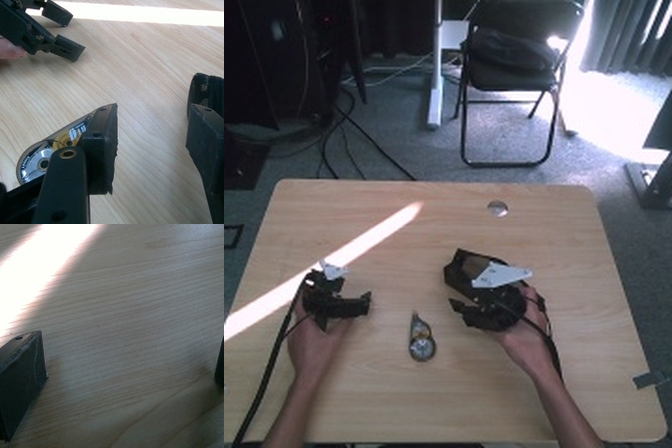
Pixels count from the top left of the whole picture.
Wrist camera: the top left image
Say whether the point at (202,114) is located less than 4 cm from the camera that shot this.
Nope.
